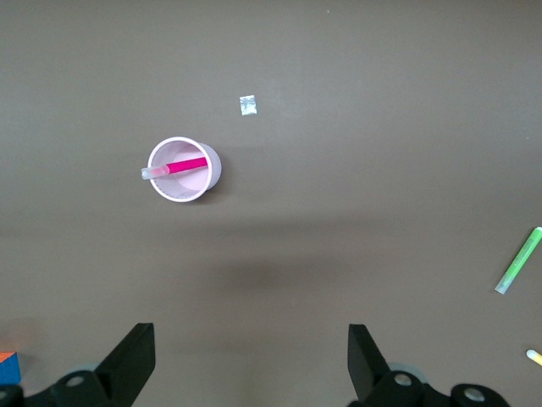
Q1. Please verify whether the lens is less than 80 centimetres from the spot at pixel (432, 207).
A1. Yep.

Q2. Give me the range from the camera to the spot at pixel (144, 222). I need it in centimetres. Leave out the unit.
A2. 56.5

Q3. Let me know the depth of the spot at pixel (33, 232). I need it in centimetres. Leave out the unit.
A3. 56.9

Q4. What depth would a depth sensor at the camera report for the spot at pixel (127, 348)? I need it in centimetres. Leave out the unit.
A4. 12.5

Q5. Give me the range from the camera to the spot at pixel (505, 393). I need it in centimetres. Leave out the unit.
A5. 61.5

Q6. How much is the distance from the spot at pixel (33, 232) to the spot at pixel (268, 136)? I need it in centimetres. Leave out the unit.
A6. 44.3

